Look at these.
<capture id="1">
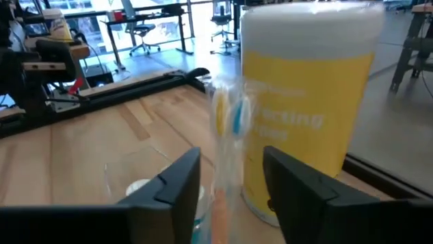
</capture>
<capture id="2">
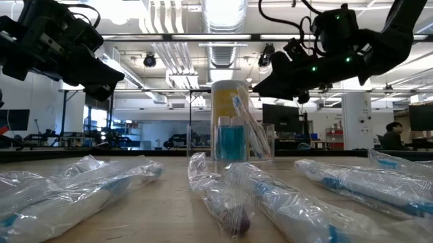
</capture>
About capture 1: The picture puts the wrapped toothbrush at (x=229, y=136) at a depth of fourteen centimetres.
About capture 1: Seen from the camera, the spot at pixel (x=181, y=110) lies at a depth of fifty centimetres.
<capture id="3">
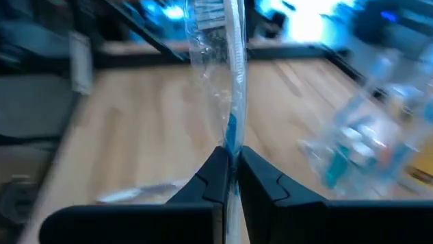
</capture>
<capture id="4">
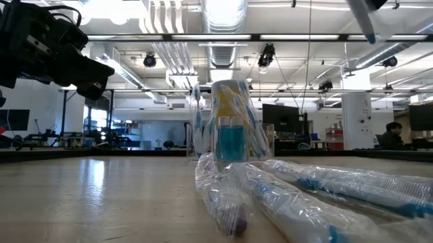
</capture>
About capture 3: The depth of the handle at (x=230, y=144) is ten centimetres.
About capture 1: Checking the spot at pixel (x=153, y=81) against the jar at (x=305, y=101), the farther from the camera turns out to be the spot at pixel (x=153, y=81).
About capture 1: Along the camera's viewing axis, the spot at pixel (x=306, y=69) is fifteen centimetres out.
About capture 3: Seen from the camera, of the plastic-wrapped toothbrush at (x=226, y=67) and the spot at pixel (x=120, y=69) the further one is the spot at pixel (x=120, y=69).
